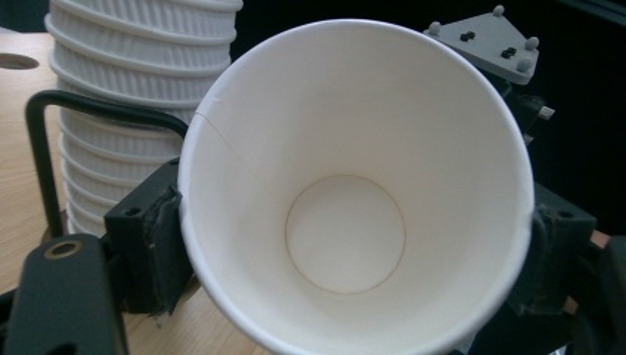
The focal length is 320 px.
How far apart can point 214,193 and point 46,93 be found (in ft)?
0.314

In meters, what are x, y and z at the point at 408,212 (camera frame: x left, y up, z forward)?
(-0.038, -0.014, 0.129)

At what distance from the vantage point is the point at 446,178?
0.102m

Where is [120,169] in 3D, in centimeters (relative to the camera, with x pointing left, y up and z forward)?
(9.3, 0.4, 15.4)

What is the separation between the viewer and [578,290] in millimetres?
66

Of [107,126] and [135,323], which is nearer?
[107,126]

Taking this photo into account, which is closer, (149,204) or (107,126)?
(149,204)

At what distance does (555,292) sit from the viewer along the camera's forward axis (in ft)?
0.229

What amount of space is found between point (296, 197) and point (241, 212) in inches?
1.63

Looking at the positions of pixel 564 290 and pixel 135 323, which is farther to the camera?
pixel 135 323

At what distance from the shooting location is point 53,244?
69mm

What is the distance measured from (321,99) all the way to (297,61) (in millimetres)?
16

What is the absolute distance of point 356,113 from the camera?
0.114 m

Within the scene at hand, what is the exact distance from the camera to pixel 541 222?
0.225 feet

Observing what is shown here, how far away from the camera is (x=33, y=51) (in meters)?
0.419

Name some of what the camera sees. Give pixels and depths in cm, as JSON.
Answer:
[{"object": "cup", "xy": [355, 194], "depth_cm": 14.3}]

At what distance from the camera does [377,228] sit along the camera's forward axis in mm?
136

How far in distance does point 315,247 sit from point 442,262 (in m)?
0.056
